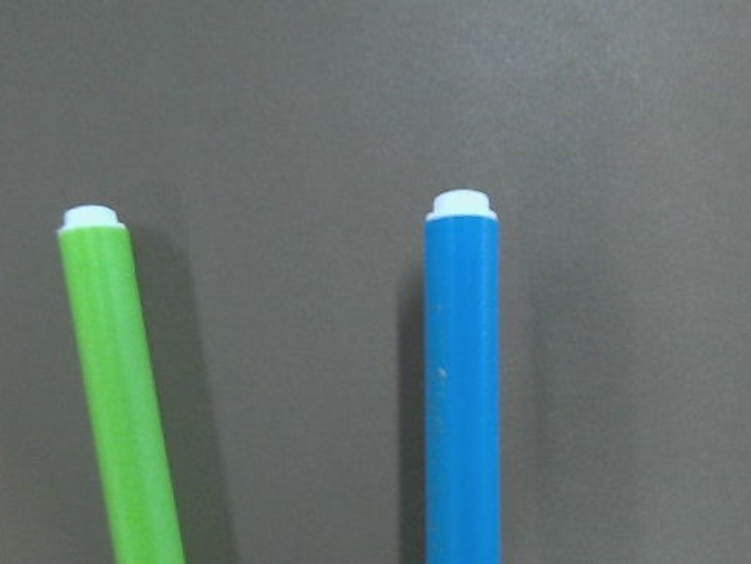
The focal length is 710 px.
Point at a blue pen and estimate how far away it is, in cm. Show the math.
Location: (462, 225)
Edge pixels: (428, 447), (497, 447)
Size in pixels = 497 − 428 = 69 px
Physical size ≈ 1.4 cm
Depth = focal length × physical size / size in pixels = 710 × 1.4 / 69 = 14.4 cm
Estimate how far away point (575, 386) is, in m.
0.172
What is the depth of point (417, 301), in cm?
17.3
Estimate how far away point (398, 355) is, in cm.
17.2
